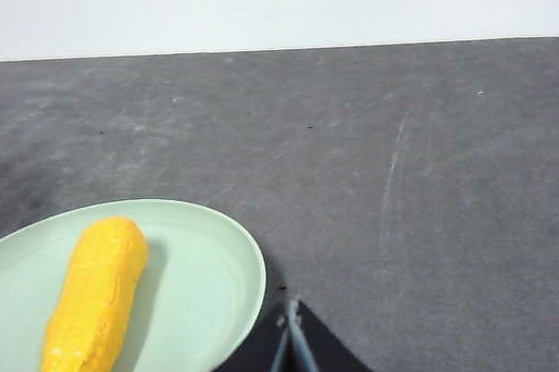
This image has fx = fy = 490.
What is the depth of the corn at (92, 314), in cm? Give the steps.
True size ≈ 3.7 cm
Endpoints: (58, 304), (127, 324)
Size in pixels = √((127 − 58)² + (324 − 304)²) = 72 px
Depth = focal length × true size ÷ size in pixels = 490 × 3.7 ÷ 72 = 25.2 cm
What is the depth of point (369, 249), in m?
0.338
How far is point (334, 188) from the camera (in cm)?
40.8
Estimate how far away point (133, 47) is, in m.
0.777
